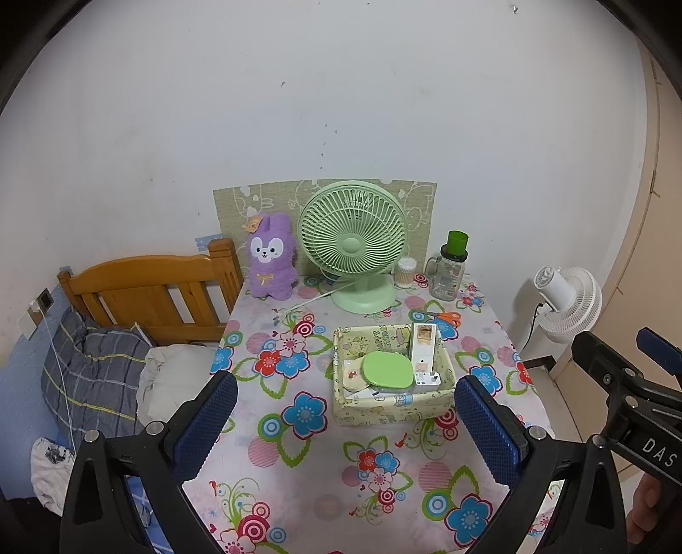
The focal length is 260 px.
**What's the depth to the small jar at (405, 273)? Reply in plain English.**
That's 69.7 cm.

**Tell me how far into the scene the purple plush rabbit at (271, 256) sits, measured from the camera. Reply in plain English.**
Roughly 63.1 cm from the viewpoint.

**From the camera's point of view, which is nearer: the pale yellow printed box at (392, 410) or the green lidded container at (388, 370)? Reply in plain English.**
I'd say the pale yellow printed box.

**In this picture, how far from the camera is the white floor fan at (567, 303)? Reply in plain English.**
The depth is 64.9 cm.

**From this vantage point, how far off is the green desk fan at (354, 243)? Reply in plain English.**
The depth is 47.8 cm.

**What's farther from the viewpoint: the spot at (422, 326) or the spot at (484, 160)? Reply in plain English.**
I think the spot at (484, 160).

